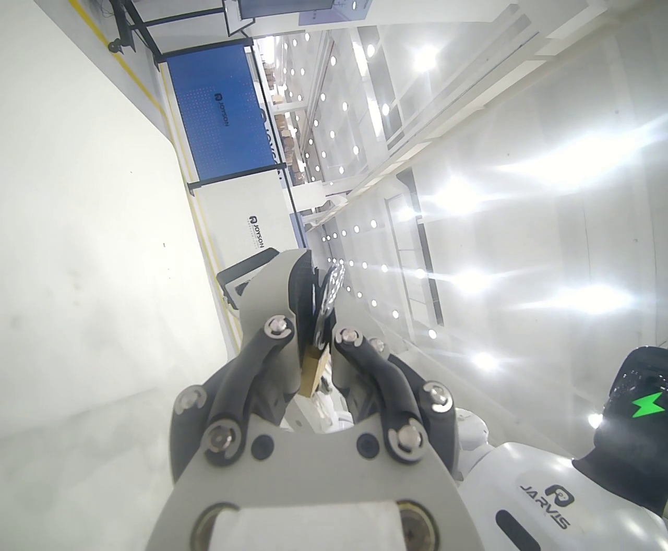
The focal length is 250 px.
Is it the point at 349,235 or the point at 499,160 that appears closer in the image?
the point at 499,160

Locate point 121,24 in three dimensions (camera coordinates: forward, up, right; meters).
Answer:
(1.585, 1.824, -1.472)

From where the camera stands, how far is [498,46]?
272.1 cm

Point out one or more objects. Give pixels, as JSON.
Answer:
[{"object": "padlock", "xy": [313, 368]}]

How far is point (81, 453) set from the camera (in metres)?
0.187

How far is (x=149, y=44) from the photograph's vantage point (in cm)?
236.1

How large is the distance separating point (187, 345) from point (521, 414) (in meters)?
5.503

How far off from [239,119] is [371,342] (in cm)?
346.3

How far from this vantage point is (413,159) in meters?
4.623

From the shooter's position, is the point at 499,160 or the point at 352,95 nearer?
the point at 499,160

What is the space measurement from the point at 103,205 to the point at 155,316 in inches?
6.54

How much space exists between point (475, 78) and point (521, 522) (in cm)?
433.1

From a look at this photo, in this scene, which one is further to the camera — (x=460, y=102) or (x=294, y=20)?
(x=460, y=102)

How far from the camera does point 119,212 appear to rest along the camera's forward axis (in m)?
0.333

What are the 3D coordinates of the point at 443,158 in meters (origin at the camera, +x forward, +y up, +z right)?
(4.076, 1.939, 1.991)

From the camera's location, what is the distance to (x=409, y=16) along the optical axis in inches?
109.99

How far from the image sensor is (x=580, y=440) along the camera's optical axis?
10.589 ft

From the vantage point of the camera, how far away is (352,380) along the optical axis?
0.086 metres
